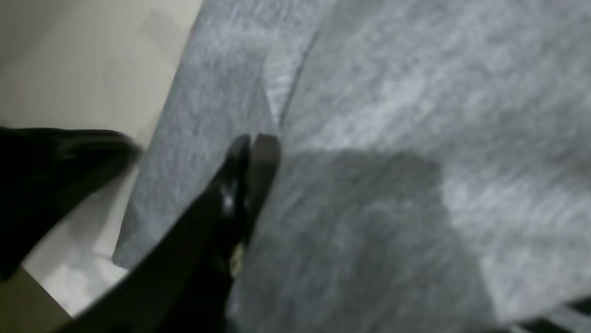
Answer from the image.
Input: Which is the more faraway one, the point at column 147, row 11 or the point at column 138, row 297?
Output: the point at column 147, row 11
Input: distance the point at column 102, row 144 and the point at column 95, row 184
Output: 0.024 meters
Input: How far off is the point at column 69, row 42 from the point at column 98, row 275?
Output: 0.159 meters
